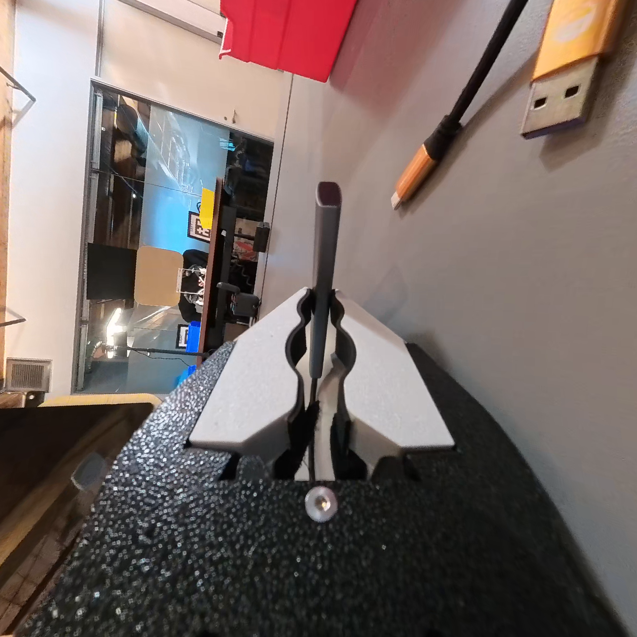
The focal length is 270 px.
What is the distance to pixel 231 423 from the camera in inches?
2.67

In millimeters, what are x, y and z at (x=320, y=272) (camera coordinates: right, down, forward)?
(1, -20, 114)

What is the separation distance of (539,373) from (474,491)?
0.110 feet

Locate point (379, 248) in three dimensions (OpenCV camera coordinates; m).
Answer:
(0.033, -0.038, 0.145)

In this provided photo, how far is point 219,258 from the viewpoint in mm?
1771

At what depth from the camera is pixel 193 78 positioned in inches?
132.00

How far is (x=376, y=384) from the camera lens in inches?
3.13

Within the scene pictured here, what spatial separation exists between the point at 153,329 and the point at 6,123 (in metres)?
2.568

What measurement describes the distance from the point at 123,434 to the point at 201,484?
0.544 meters

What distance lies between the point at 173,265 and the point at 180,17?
3677 mm

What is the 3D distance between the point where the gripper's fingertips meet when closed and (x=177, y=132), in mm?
4409

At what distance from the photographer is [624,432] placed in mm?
52

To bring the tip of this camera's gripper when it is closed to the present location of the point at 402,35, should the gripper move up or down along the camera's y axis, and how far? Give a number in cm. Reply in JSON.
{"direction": "up", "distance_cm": 14.0}

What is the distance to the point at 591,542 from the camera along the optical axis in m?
0.054

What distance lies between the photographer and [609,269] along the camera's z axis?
0.057 metres

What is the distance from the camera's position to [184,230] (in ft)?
11.821

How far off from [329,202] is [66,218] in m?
4.379

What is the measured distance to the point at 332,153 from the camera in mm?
237

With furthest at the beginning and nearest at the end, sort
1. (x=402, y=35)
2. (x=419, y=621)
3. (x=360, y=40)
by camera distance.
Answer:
(x=360, y=40) → (x=402, y=35) → (x=419, y=621)

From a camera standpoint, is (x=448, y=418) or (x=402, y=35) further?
(x=402, y=35)

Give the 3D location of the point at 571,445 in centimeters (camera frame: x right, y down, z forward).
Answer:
(5.6, 2.8, 5.9)

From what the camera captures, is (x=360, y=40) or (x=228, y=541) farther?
(x=360, y=40)

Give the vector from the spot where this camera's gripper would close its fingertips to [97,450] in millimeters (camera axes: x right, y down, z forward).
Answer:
(-375, 238, 300)

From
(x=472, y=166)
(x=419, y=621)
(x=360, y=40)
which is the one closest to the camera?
(x=419, y=621)

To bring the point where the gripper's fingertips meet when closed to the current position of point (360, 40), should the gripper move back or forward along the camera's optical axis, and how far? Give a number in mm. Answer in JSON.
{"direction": "forward", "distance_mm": 54}

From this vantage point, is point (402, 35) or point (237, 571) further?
point (402, 35)
